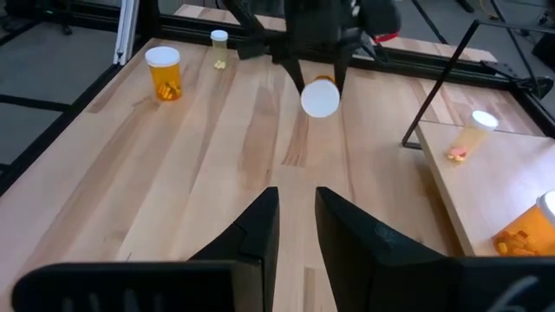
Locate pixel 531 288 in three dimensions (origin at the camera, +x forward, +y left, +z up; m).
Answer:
(0.035, -0.032, -0.017)

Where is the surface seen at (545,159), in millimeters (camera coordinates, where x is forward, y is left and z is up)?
(355, -344, -7)

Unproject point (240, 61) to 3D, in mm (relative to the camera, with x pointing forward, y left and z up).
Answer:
(527, 67, 172)

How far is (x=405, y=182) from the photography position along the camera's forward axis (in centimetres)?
36.4

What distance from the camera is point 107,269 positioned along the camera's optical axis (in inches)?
1.32

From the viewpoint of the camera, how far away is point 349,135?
0.42m

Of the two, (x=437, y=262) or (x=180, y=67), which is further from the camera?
(x=180, y=67)

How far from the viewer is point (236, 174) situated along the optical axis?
343mm

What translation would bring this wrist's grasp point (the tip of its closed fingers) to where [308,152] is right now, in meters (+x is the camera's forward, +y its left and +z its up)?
(0.273, -0.033, 0.021)

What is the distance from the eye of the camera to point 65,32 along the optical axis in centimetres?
233.0

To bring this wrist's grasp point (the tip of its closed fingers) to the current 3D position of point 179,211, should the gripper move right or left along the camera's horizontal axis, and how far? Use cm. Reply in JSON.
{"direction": "left", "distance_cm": 11.3}

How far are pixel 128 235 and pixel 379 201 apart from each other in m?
0.28

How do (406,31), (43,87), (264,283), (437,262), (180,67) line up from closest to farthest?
(437,262)
(264,283)
(180,67)
(43,87)
(406,31)

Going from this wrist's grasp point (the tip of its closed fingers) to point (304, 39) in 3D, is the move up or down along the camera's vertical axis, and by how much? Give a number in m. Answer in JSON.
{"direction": "up", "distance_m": 0.133}

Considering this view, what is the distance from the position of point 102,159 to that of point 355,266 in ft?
1.15

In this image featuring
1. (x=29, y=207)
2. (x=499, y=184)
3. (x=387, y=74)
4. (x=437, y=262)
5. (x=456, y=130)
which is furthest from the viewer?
(x=387, y=74)

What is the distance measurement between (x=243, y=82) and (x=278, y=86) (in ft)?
0.20

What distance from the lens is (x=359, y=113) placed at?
454 mm

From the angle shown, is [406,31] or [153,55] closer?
[153,55]

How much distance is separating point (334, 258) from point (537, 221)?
24.1 centimetres

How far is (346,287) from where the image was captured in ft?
0.24

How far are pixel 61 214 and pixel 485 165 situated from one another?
0.47m

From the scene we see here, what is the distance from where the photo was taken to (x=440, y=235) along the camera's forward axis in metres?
0.31

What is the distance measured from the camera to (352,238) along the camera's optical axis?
0.227ft

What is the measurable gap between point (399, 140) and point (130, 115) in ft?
1.28

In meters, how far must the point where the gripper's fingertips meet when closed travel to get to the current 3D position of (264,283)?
0.05

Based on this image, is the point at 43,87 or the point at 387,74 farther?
the point at 43,87
